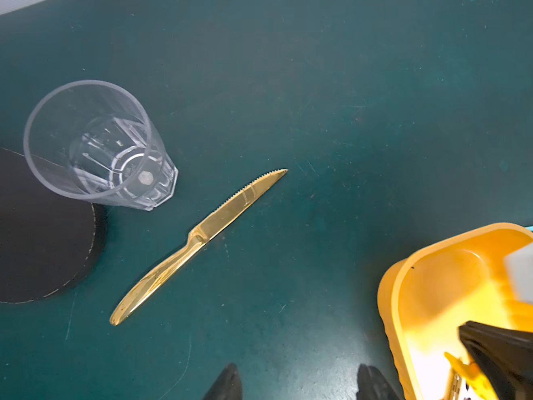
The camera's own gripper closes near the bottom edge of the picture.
Tell me whether the jaws would still fall short of the gold knife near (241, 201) once pushed 30 centimeters along their axis.
no

How far across, left or right, is the gold knife from the jaws in cm?
left by 6.7 centimeters

